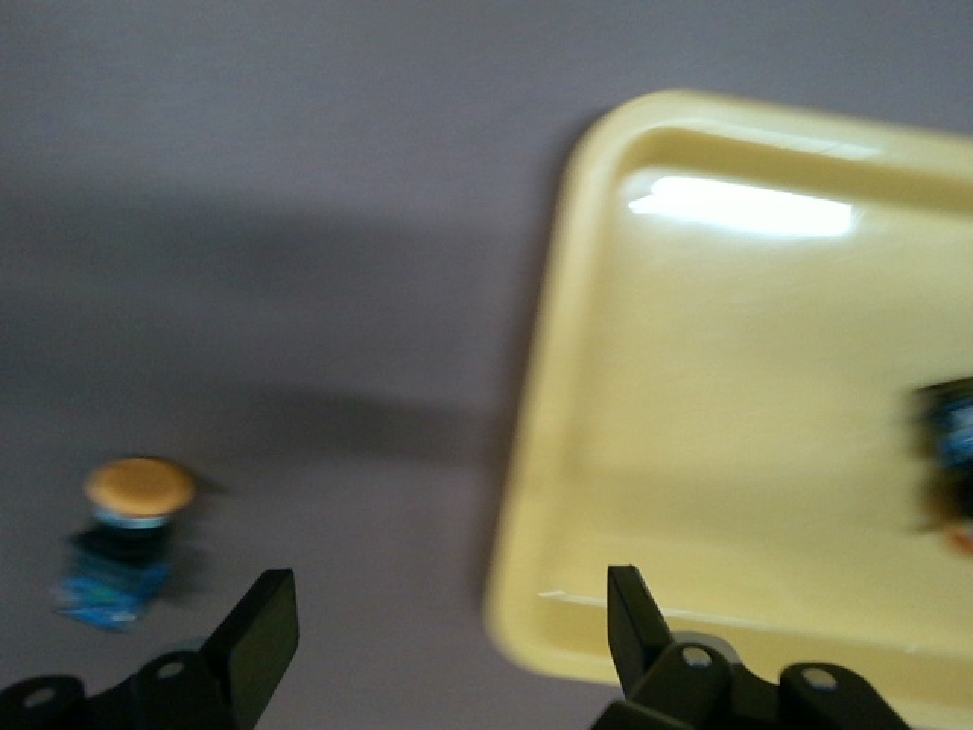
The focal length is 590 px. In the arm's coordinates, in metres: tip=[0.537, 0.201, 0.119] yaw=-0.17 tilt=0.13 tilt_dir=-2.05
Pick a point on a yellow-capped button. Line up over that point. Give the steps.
Yellow-capped button: pixel (128, 526)
Spot straight below the gripper: (474, 430)
Gap right in the picture ≈ -0.158 m
Gap up in the picture ≈ -0.036 m
Picture right, in the arm's axes = (cos(yaw), sin(yaw)) = (cos(-0.17), sin(-0.17)) = (0.986, -0.169)
Picture up, in the arm's axes = (-sin(yaw), cos(yaw)) = (0.169, 0.986)
Move = gap right × picture right + gap up × picture up = -0.158 × (0.986, -0.169) + (-0.036) × (0.169, 0.986) = (-0.162, -0.009) m
New position = tip + move = (0.537, 0.201) + (-0.162, -0.009) = (0.375, 0.192) m
Length of the move = √((-0.162)² + (-0.009)²) = 0.162 m
Lined up before moving (within 0.02 m)? 0.162 ≥ 0.02, so no
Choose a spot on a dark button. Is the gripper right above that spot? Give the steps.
Dark button: pixel (952, 458)
Spot straight below the gripper: (474, 430)
Gap right in the picture ≈ 0.221 m
Gap up in the picture ≈ -0.011 m
Picture right, in the arm's axes = (cos(yaw), sin(yaw)) = (cos(-0.17), sin(-0.17)) = (0.986, -0.169)
Picture up, in the arm's axes = (-sin(yaw), cos(yaw)) = (0.169, 0.986)
Move = gap right × picture right + gap up × picture up = 0.221 × (0.986, -0.169) + (-0.011) × (0.169, 0.986) = (0.216, -0.048) m
New position = tip + move = (0.537, 0.201) + (0.216, -0.048) = (0.753, 0.153) m
Length of the move = √(0.216² + (-0.048)²) = 0.221 m
Lined up (within 0.02 m)? 0.221 ≥ 0.02, so no
